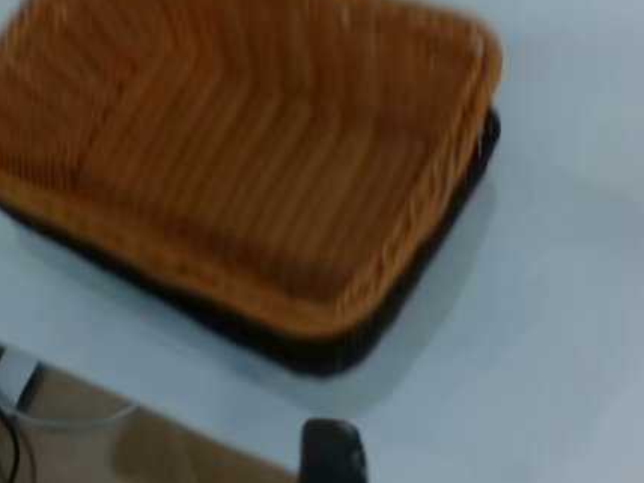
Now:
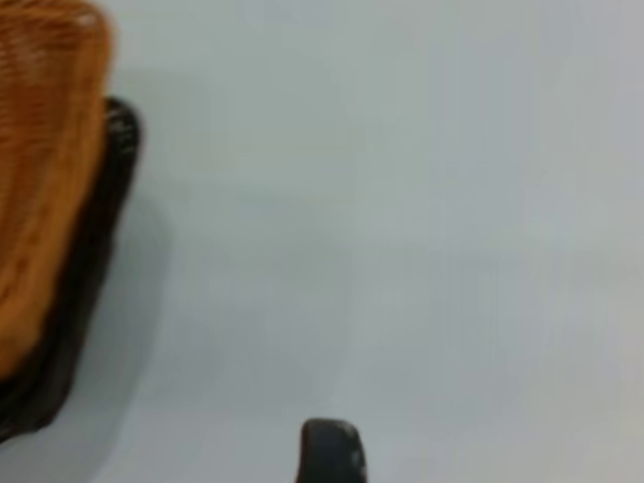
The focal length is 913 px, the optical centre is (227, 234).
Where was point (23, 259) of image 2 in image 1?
[383, 255]
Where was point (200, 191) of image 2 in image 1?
[539, 172]
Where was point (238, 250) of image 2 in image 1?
[561, 241]
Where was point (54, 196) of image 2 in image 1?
[420, 202]
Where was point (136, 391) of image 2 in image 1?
[435, 347]
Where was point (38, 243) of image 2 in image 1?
[398, 243]
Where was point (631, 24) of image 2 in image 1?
out of view
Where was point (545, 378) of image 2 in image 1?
out of view
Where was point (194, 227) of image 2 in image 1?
[524, 207]
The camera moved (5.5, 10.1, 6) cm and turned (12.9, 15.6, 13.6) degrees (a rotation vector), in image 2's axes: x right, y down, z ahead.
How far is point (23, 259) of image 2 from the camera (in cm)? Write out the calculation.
In image 1: (383, 255)
Lens distortion: small
Without the rotation = (383, 255) rotated by (-12.9, -15.6, -13.6) degrees = (160, 455)
Disparity in y = 455 - 259 = 196 px
Pixels from centre = 455 - 234 = 221 px
Depth = (focal length · move down - pixels from centre · move ahead) / disparity = (913 · 10.1 - 221 · 6) / 196 = (9221.3 - 1326) / 196 = 7895.3 / 196 = 40.3 cm
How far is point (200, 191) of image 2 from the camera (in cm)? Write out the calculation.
In image 1: (539, 172)
Lens distortion: small
Without the rotation = (539, 172) rotated by (-12.9, -15.6, -13.6) degrees = (283, 336)
Disparity in y = 336 - 191 = 145 px
Pixels from centre = 336 - 234 = 102 px
Depth = (focal length · move down - pixels from centre · move ahead) / disparity = (913 · 10.1 - 102 · 6) / 145 = (9221.3 - 612) / 145 = 8609.3 / 145 = 59.4 cm
